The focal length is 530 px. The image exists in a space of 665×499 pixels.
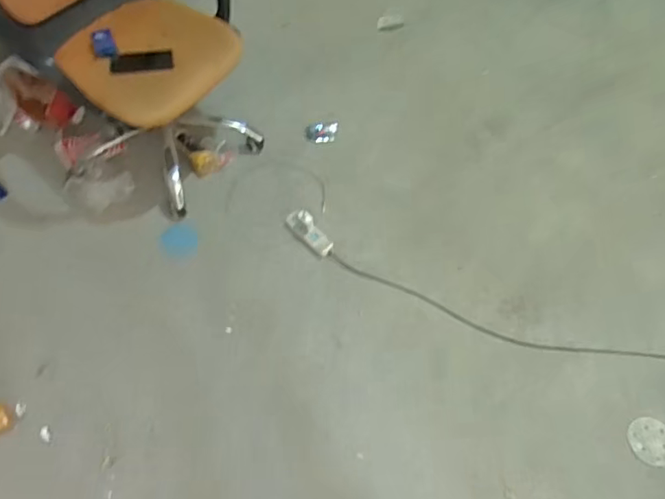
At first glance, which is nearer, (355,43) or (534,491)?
(534,491)

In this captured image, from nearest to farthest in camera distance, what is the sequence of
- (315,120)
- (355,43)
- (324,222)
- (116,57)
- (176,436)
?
(176,436) → (116,57) → (324,222) → (315,120) → (355,43)

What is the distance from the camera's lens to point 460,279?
1.585 metres

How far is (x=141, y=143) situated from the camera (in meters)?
1.668

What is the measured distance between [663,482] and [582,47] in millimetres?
1422

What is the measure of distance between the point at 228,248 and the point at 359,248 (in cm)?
40.1

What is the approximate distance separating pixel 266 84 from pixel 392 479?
1.315 meters

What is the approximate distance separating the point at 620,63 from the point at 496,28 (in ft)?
1.550

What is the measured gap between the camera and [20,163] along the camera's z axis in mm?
1718

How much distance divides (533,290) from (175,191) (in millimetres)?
1101

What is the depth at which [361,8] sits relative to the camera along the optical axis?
6.827 ft

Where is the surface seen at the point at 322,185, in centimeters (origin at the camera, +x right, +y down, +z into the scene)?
(-3.3, -20.7, 172.8)

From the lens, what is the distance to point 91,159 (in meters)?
1.682

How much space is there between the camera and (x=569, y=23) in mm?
1959

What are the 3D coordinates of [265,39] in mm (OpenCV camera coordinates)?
(-240, -749, 1901)

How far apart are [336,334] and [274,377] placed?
0.662ft

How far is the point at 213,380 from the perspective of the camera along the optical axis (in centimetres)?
138.6

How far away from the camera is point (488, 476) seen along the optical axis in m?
1.329

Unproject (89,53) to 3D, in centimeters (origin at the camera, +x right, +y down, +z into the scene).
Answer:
(-67.4, -54.4, 147.5)

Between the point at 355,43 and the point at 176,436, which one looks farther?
the point at 355,43

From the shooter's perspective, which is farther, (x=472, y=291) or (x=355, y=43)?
(x=355, y=43)

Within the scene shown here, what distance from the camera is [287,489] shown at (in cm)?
129.0

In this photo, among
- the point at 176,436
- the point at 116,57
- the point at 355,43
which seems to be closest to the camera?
the point at 176,436
